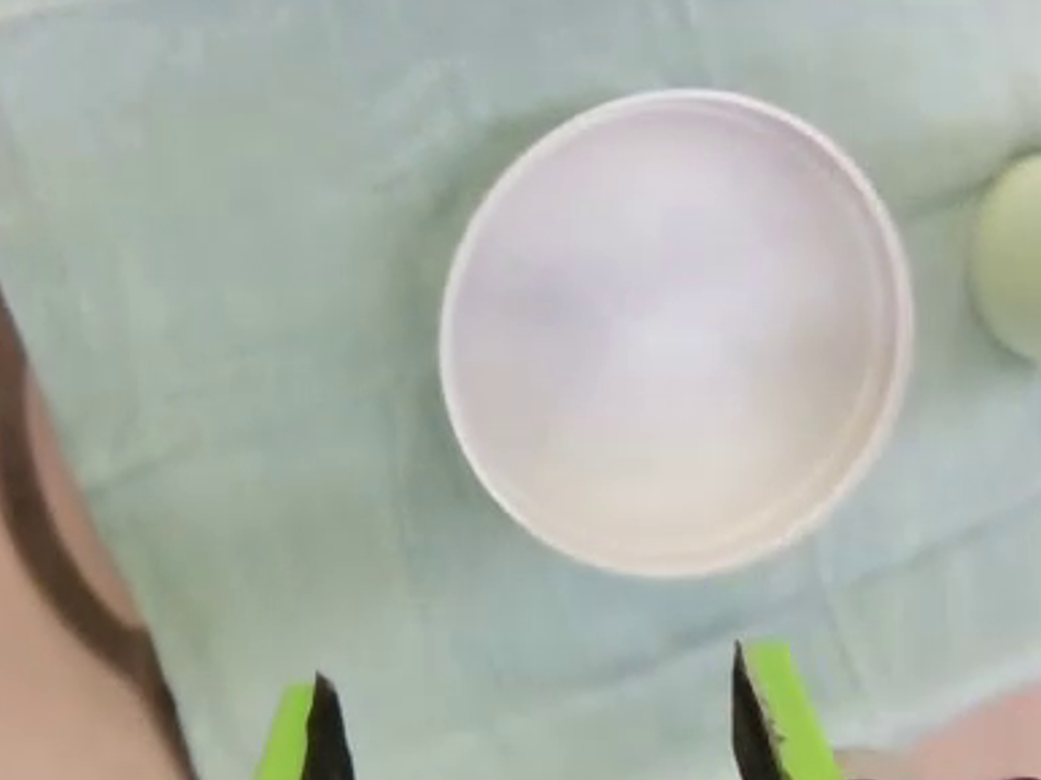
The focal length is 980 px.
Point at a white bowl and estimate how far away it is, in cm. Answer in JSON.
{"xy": [672, 330], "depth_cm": 26.3}
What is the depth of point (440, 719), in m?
0.275
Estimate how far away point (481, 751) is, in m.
0.280
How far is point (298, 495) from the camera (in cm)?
26.1
